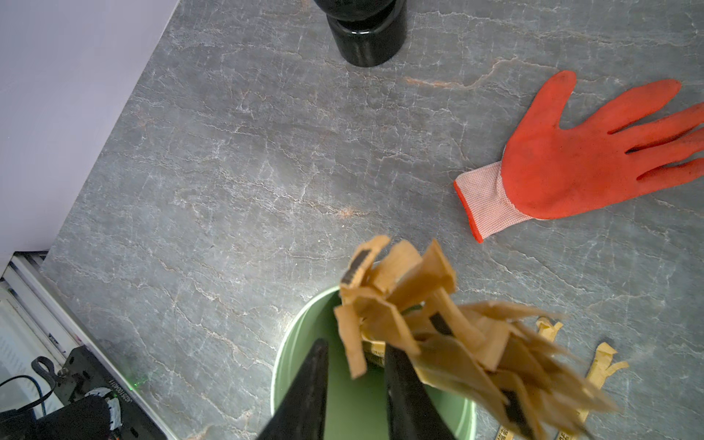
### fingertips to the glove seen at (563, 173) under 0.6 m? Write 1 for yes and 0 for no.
1

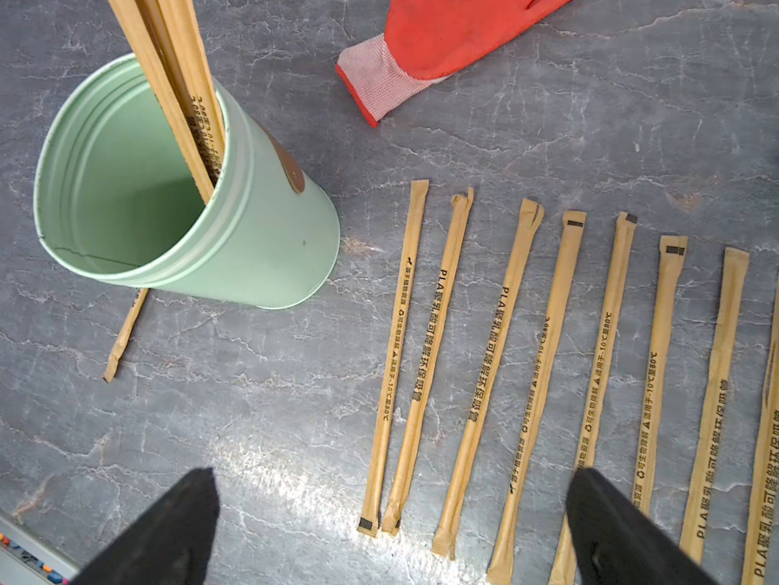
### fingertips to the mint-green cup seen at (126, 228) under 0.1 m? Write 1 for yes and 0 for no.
0

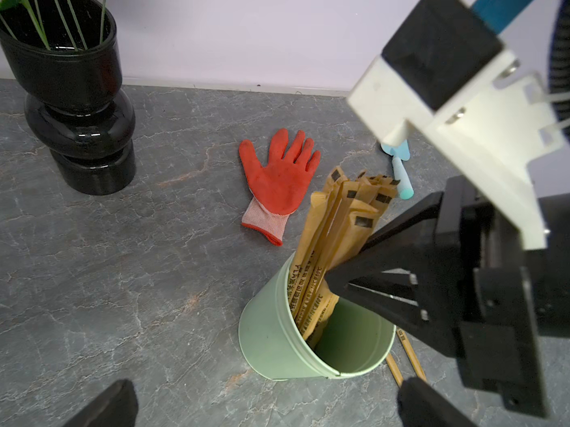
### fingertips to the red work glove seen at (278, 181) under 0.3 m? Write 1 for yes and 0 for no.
0

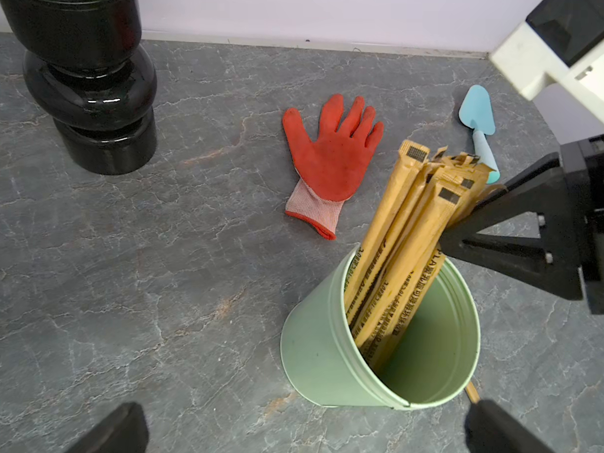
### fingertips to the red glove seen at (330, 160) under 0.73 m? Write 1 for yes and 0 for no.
1

